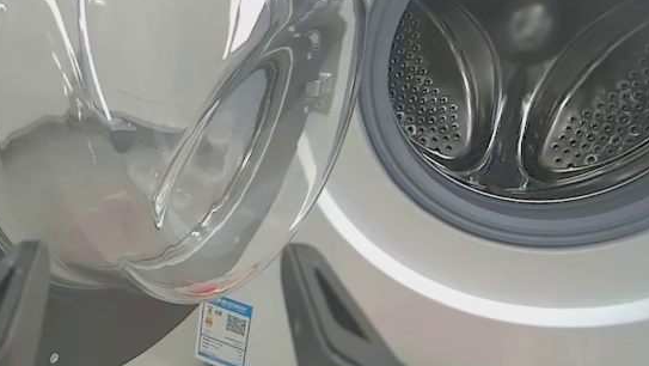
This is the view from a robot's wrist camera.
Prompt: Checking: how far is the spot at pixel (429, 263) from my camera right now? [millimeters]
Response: Roughly 624 millimeters

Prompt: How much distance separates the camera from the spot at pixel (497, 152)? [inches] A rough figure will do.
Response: Roughly 24 inches

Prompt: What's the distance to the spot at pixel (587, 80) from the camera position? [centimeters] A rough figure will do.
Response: Roughly 57 centimeters

